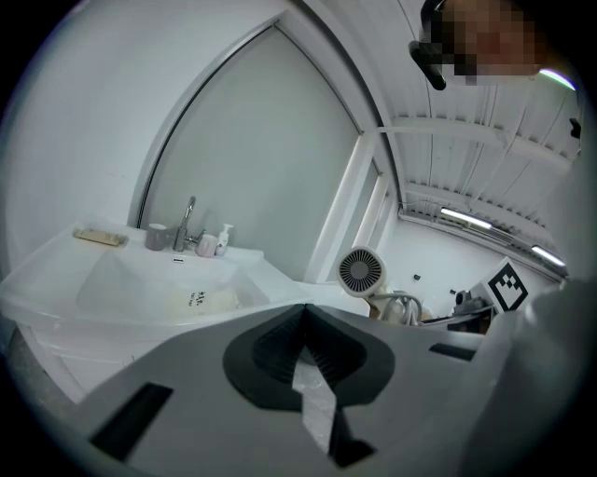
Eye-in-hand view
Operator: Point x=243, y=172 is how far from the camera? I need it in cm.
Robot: around 83 centimeters
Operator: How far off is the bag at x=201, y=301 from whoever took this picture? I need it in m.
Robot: around 0.45 meters
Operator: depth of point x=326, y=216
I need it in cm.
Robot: around 167 centimeters
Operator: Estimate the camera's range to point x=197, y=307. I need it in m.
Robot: around 0.41 meters
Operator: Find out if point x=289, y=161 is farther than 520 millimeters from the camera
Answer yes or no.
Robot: yes
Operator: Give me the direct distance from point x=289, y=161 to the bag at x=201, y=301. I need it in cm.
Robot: around 109 centimeters
